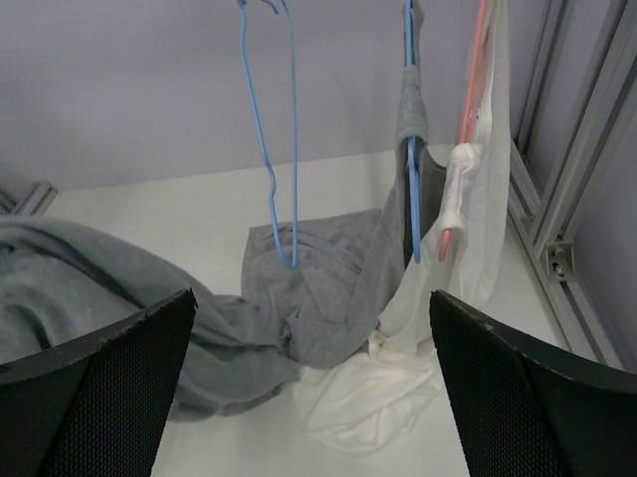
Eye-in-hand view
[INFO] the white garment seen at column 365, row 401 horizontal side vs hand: Right.
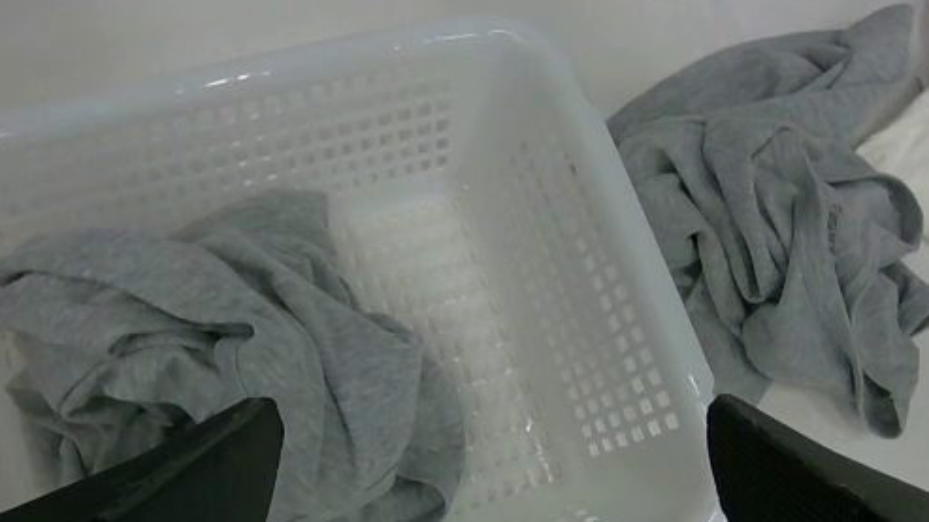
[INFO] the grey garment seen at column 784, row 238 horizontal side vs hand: Right.
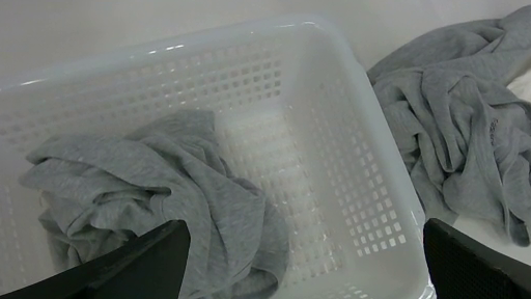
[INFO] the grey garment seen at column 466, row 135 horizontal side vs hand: Right.
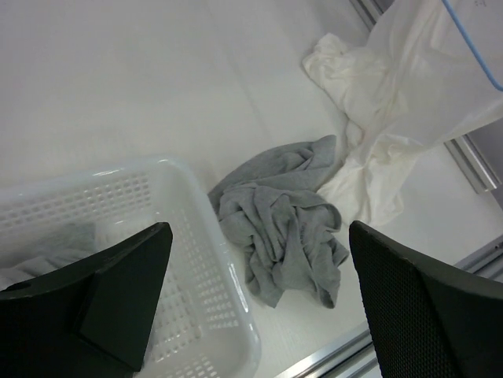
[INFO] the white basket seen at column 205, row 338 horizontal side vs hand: Left.
